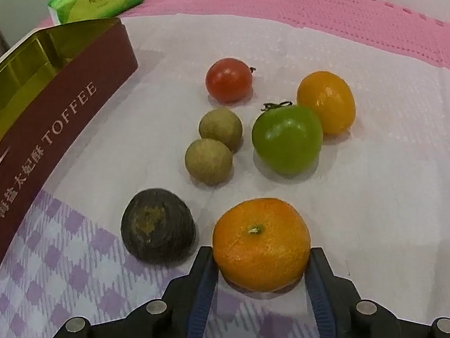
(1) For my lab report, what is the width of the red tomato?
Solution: 3.1 centimeters.
